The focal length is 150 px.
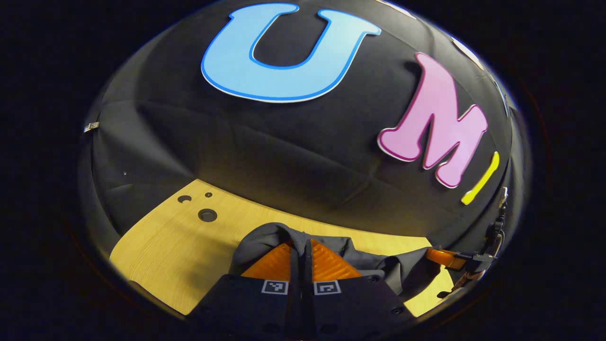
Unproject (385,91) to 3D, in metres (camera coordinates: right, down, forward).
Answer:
(0.145, -0.166, 0.200)

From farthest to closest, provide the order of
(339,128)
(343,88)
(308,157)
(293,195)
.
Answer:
(293,195)
(308,157)
(339,128)
(343,88)

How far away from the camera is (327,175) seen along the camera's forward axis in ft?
1.065

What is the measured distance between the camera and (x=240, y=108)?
0.245 meters

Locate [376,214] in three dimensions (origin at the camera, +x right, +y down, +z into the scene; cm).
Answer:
(21.9, 13.6, 39.9)

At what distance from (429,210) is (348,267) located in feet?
1.614

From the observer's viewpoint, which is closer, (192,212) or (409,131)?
(409,131)

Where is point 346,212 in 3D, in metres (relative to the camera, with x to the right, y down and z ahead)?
(0.124, 0.122, 0.405)

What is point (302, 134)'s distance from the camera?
0.888ft

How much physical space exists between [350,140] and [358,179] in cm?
10.6

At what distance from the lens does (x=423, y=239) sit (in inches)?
19.89

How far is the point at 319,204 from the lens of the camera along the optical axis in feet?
1.293

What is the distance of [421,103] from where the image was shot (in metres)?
0.194

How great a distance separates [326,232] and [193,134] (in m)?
0.483

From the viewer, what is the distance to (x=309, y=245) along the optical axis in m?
0.122

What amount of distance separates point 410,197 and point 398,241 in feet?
0.931

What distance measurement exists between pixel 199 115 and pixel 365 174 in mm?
401

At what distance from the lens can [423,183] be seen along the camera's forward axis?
0.302 metres

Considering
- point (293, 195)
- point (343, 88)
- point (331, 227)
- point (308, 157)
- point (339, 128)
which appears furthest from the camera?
point (331, 227)

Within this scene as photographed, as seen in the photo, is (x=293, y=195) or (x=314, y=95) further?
(x=293, y=195)

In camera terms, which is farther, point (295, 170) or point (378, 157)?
point (295, 170)

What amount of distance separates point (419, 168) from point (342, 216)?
263mm

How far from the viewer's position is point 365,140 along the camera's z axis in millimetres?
263
